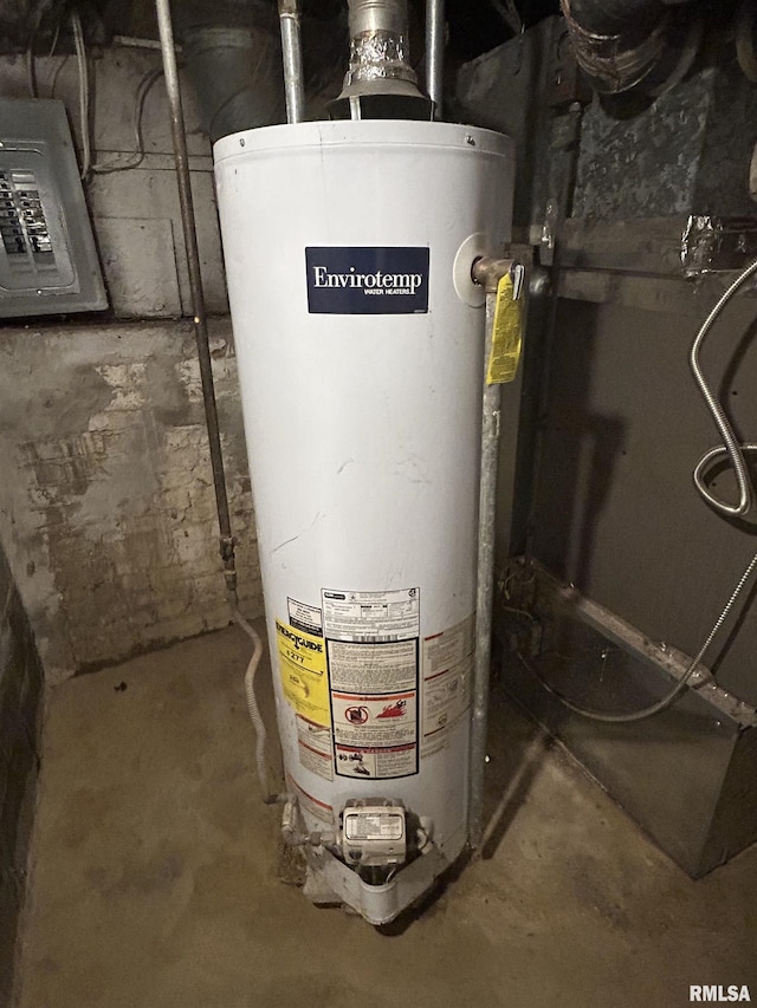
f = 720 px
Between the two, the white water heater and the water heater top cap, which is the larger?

The white water heater, in real size.

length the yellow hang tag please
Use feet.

0.6 ft.

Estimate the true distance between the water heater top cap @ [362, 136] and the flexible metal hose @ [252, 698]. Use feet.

4.0 ft

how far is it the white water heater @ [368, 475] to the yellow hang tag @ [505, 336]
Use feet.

I'd say 1.1 ft.

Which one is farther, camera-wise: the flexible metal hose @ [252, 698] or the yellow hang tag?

The flexible metal hose, by depth.

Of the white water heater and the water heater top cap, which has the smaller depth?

The water heater top cap, I think.

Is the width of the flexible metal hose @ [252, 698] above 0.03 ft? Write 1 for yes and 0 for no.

1

